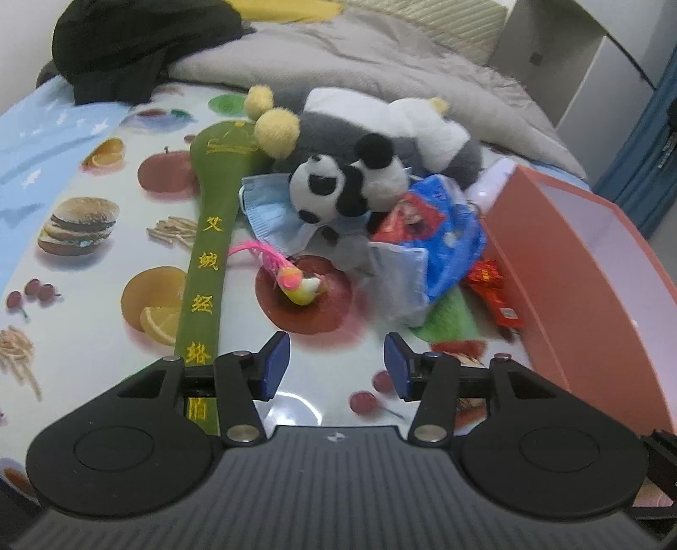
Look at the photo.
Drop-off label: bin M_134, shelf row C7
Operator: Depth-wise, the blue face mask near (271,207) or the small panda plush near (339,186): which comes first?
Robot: the small panda plush
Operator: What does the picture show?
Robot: Two black gripper fingers reach over a food-patterned surface holding a panda-faced plush, a blue mask, shiny packets and a salmon-coloured box, with bedding behind.
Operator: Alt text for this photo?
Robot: A black gripper faces a plush toy, a green padded stick and other small items on a food-print surface.
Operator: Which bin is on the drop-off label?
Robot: Bin M_134
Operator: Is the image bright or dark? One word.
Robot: Bright
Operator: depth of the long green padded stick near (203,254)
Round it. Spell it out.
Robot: twenty-three centimetres
